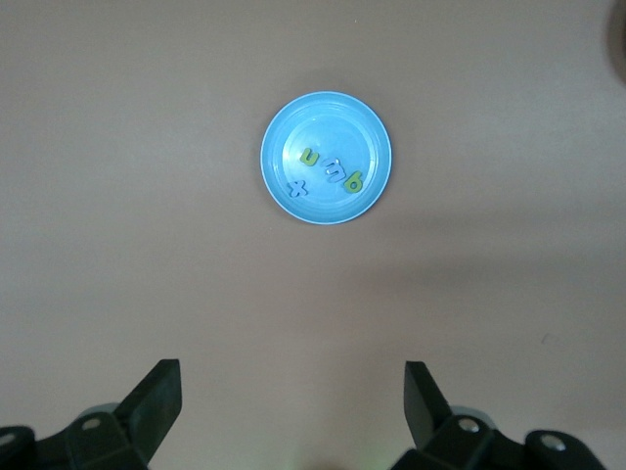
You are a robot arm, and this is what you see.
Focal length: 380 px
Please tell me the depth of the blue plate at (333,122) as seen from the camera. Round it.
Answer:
Maybe 59 cm.
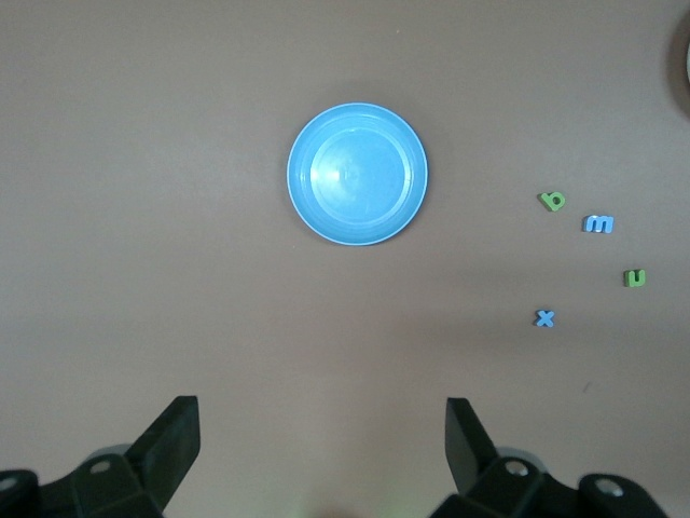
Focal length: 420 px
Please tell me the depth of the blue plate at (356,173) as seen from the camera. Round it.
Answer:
Maybe 61 cm.
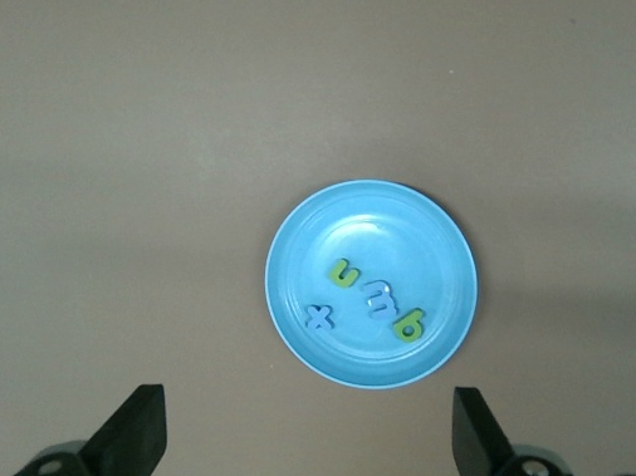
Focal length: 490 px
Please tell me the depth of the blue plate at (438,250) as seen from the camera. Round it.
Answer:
Maybe 45 cm.
